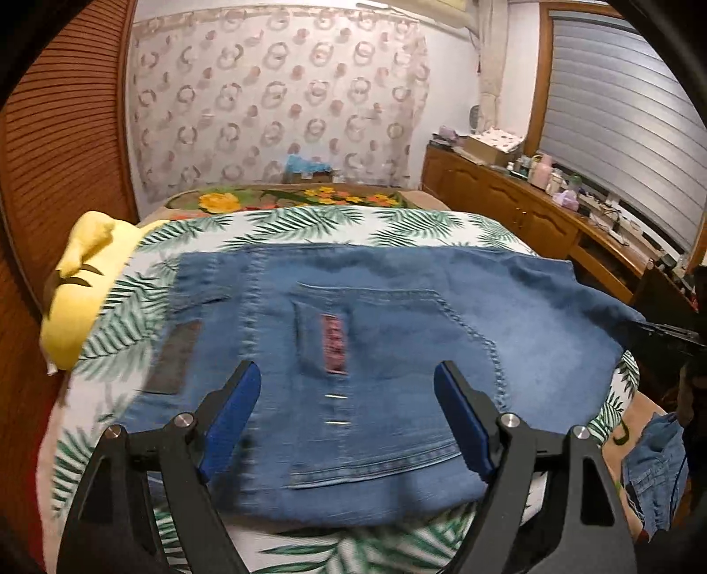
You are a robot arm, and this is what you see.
**Locate the palm-leaf sheet with one point.**
336,225

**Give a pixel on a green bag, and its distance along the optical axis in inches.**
not in this picture

**Find any folded blue pants. Give the pixel, then the depth in inches.**
376,353, 7 inches

